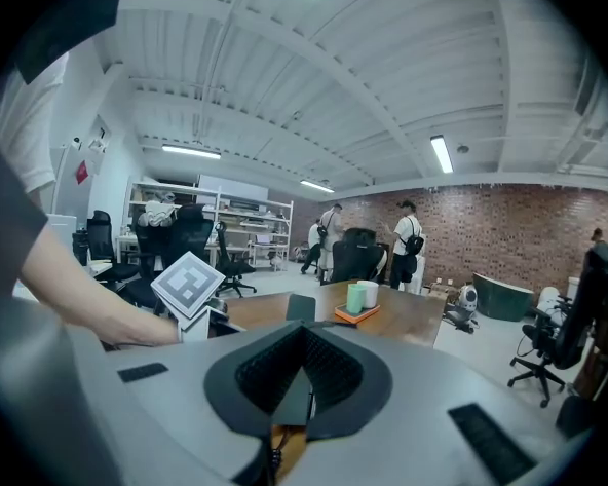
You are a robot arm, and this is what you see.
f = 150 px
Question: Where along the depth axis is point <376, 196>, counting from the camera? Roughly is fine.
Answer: 387 cm

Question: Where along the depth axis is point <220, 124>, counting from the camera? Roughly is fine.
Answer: 221 cm

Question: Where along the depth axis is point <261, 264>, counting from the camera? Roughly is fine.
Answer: 391 cm

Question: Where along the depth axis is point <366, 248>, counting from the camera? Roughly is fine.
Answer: 135 cm

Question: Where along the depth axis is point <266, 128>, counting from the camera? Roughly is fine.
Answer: 229 cm

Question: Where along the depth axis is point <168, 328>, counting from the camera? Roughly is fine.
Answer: 14 cm

